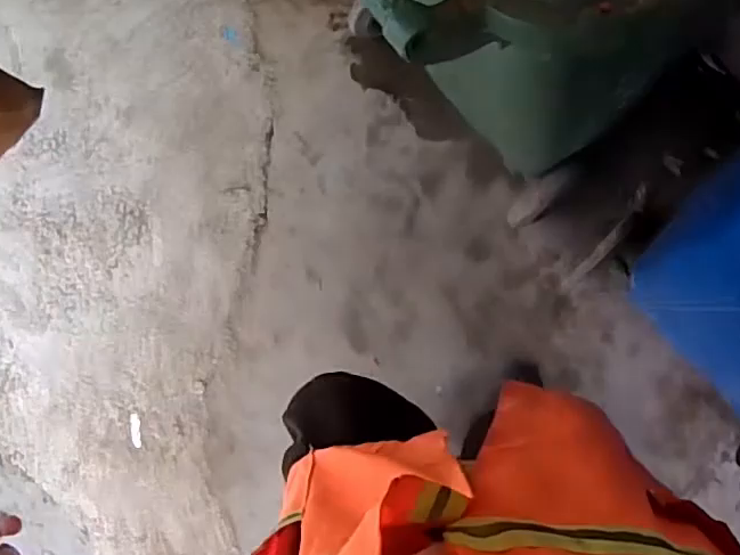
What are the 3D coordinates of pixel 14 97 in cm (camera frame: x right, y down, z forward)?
(-52.8, -24.3, 90.7)

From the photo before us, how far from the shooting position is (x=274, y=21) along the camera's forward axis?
5.193 feet

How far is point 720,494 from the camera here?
139.3cm

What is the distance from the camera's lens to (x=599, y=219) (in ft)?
5.096

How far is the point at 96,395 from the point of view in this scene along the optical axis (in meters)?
1.560

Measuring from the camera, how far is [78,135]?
160.8 centimetres

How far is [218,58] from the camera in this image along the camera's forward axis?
1608mm

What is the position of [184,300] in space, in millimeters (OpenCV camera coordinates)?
(-416, 56, 1538)

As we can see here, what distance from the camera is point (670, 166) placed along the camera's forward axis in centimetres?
154.3

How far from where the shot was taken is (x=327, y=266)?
60.23 inches

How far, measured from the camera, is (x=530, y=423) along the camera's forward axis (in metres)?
0.572

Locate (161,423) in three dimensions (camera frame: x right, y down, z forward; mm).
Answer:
(-480, 333, 1529)

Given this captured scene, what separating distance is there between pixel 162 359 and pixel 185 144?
49.2 centimetres
